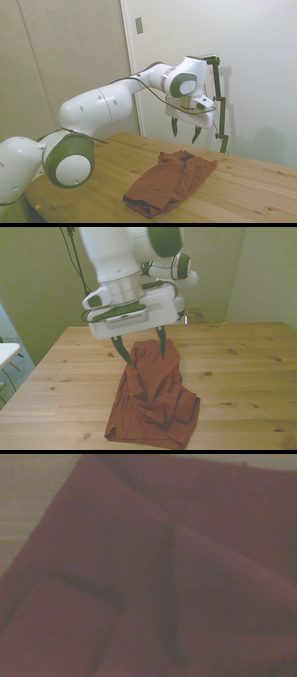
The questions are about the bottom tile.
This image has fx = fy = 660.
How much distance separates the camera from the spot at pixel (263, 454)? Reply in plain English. That's 32.6 cm.
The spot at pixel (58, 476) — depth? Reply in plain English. 34.4 cm, roughly.
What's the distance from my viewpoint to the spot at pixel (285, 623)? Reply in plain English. Roughly 30.6 cm.
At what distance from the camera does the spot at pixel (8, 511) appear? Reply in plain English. Roughly 34.6 cm from the viewpoint.
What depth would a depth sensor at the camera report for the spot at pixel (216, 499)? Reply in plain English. It's roughly 32.7 cm from the lens.
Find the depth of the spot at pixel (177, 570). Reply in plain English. Around 32.3 cm.
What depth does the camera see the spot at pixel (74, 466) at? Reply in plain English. Around 34.2 cm.
